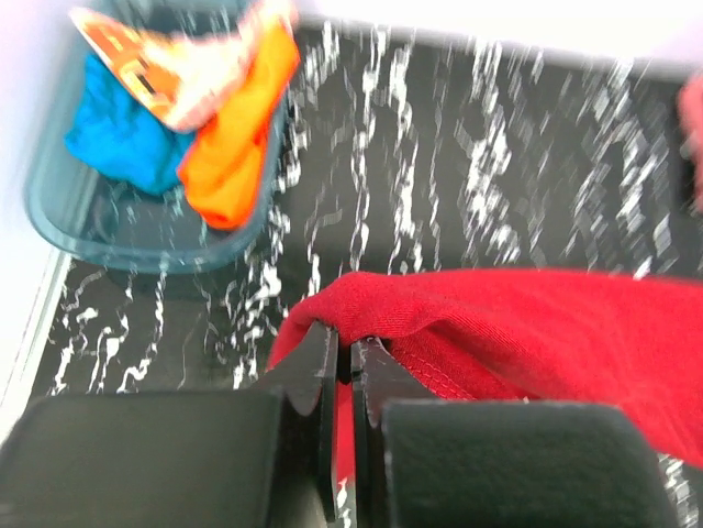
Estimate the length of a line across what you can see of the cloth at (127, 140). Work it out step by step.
Actual span ≈ 14.1 cm
Opposite edges: (80, 102), (178, 181)
Span in pixels = √((178 - 80)² + (181 - 102)²) = 126 px
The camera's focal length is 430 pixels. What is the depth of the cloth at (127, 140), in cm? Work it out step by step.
Depth = focal length × actual span / span in pixels = 430 × 14.1 / 126 = 48.1 cm
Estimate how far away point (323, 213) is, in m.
0.546
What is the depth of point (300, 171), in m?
0.562
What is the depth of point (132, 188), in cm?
53.3
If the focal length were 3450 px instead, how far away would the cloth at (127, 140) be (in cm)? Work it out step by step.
Depth = focal length × actual span / span in pixels = 3450 × 14.1 / 126 = 386.1 cm
